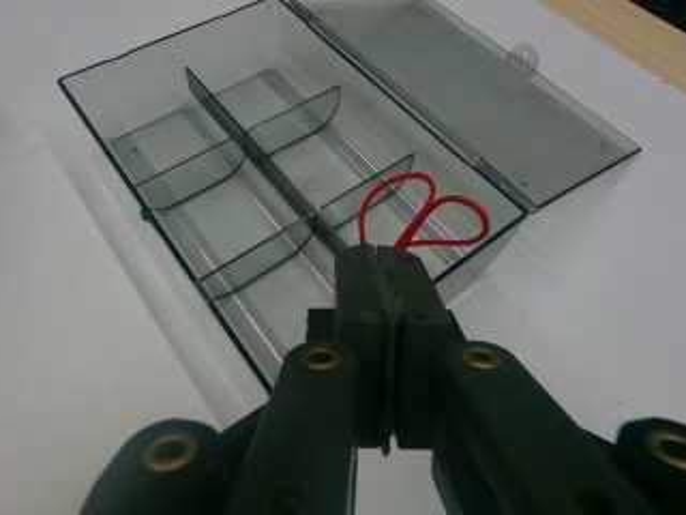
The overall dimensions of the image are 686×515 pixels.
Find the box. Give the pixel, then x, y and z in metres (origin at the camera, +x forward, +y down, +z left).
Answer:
(202, 215), at (0.232, -0.021, 0.071)

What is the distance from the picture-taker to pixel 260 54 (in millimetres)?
281

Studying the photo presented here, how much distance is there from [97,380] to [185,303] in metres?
0.047

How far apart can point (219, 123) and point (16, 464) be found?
7.07 inches

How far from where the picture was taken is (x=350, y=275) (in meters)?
0.094

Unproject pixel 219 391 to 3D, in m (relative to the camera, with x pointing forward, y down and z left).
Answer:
(0.190, 0.055, 0.051)

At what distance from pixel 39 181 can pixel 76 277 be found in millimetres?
66

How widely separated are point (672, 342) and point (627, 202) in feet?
0.255

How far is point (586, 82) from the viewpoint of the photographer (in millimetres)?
297

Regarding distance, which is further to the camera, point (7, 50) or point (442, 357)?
point (7, 50)

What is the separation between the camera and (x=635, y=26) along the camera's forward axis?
12.96 inches

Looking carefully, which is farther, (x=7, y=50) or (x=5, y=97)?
(x=7, y=50)

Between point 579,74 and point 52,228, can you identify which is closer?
point 52,228

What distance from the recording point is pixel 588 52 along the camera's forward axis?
1.025ft

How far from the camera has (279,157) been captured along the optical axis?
0.252 m

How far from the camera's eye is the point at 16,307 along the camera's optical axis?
0.204 m

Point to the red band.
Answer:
(423,215)

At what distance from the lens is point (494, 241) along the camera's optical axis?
0.181 m

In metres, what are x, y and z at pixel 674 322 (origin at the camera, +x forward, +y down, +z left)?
(0.216, 0.030, -0.152)
